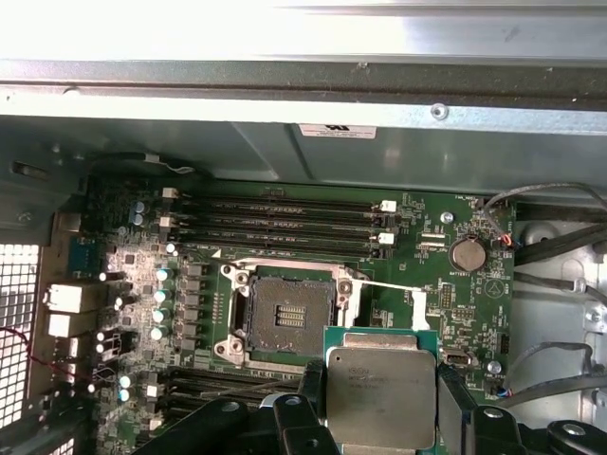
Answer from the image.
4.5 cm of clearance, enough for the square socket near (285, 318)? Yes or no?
No
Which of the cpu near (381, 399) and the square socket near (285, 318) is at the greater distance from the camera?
The square socket
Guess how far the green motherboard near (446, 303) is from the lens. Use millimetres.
Approx. 244 mm
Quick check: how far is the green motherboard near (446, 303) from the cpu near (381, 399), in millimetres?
Approx. 118 mm
